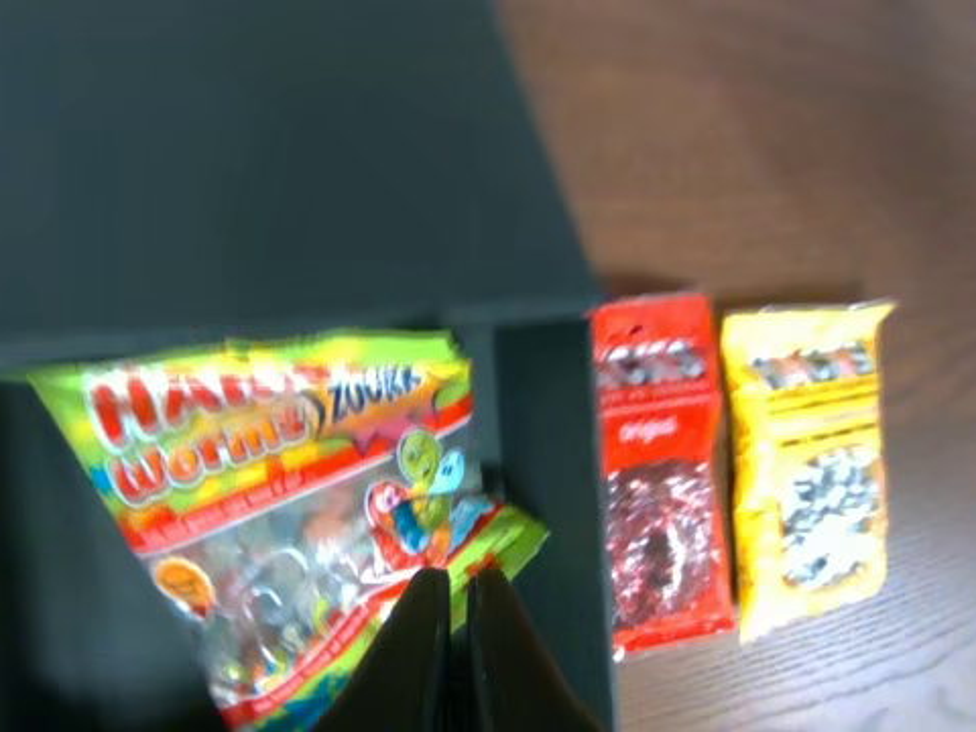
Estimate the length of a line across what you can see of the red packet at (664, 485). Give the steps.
Actual size ≈ 16.3 cm
Endpoints: (652, 296), (674, 639)
Size in pixels = √((674 − 652)² + (639 − 296)²) = 344 px
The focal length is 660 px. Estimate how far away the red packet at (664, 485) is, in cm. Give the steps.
Depth = focal length × actual size / size in pixels = 660 × 16.3 / 344 = 31.3 cm
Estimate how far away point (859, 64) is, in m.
0.379
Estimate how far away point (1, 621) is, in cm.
22.0
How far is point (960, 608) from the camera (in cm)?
43.9
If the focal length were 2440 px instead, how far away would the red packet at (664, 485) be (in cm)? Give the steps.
Depth = focal length × actual size / size in pixels = 2440 × 16.3 / 344 = 115.6 cm
